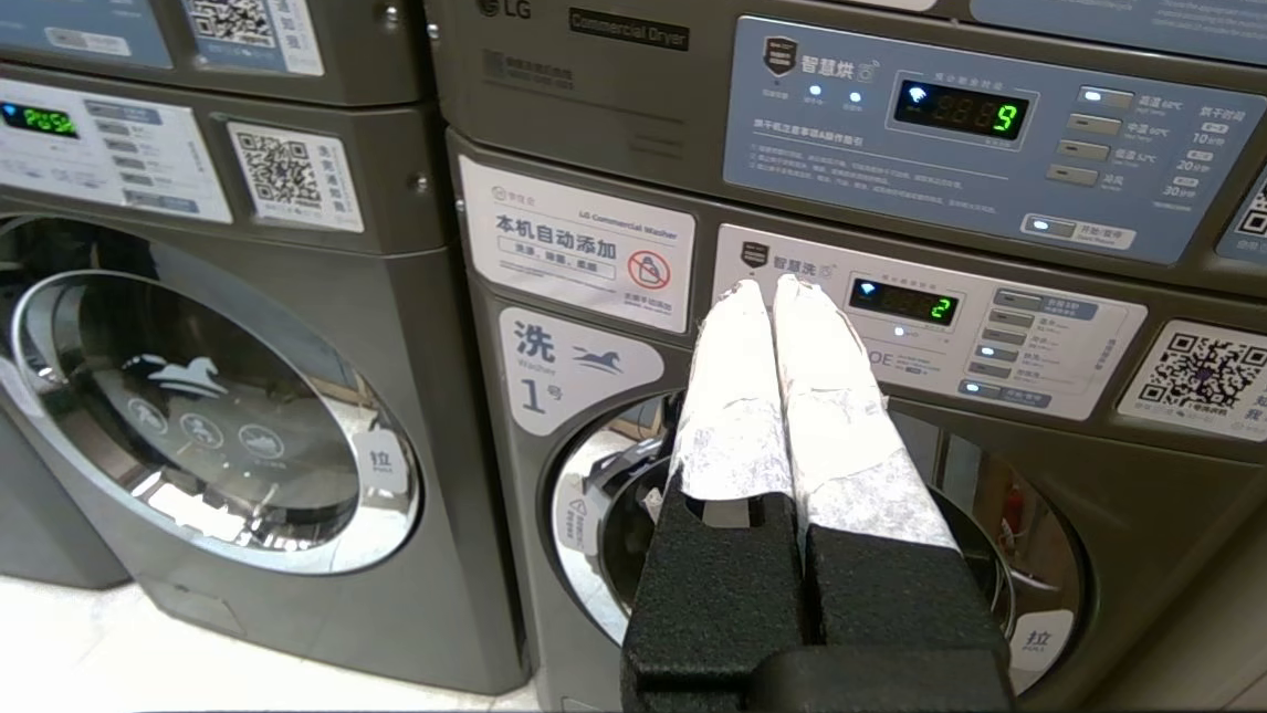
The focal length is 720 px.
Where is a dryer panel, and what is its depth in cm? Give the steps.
Position in the image: (962, 115)
Edge pixels: (898, 238), (933, 17)
Size in the image = sqrt((933 - 898)^2 + (238 - 17)^2) = 224 px
Physical size ≈ 13.1 cm
Distance from the camera = focal length * physical size / size in the image = 720 * 13.1 / 224 = 42.1 cm
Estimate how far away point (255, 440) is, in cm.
83.2
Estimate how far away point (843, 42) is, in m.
0.397
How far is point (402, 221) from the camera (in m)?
0.612
